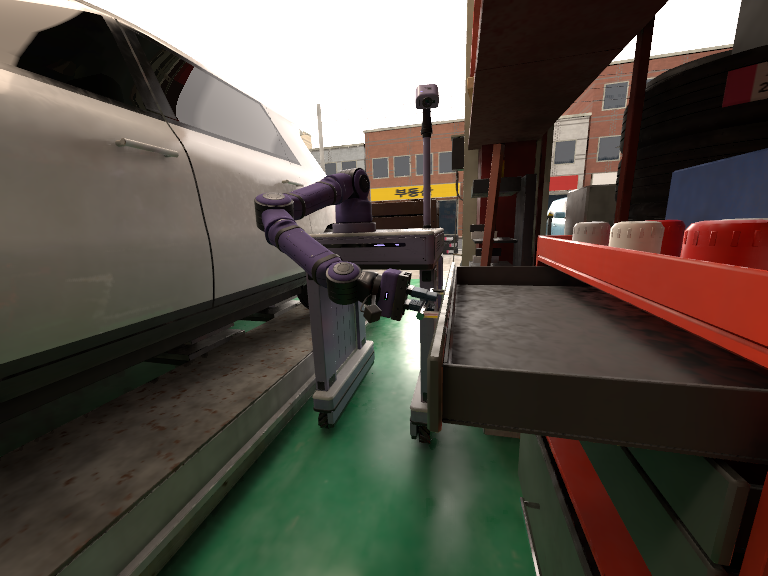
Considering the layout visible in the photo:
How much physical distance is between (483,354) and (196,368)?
1561mm

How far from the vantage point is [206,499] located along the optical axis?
94.1 cm

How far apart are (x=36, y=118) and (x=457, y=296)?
112.3 centimetres

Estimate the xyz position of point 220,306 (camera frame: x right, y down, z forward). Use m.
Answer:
(-0.709, 0.080, 1.280)

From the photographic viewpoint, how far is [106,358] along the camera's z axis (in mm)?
897

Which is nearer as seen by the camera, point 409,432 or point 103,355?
point 103,355

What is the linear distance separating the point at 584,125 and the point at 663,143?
71.616 feet

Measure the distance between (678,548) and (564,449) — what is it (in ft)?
1.486

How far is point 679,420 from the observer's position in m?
0.233

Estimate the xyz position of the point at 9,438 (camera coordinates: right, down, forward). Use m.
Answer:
(-1.867, 0.750, 1.471)

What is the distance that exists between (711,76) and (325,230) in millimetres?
2012

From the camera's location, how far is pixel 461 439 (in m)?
1.358

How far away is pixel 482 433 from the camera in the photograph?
4.567 feet

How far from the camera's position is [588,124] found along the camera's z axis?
17.477 m

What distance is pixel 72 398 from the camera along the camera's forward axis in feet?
5.957

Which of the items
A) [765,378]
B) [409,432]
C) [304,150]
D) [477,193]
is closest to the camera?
[765,378]

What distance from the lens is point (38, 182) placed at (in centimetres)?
70.7

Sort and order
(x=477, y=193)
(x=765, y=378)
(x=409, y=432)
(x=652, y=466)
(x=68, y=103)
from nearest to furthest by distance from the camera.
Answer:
(x=652, y=466)
(x=765, y=378)
(x=68, y=103)
(x=409, y=432)
(x=477, y=193)

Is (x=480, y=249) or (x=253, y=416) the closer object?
(x=253, y=416)

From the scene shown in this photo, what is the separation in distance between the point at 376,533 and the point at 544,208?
2.528 metres

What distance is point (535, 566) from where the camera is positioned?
60.2 cm

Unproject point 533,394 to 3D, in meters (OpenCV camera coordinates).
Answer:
(0.130, 0.093, 0.257)
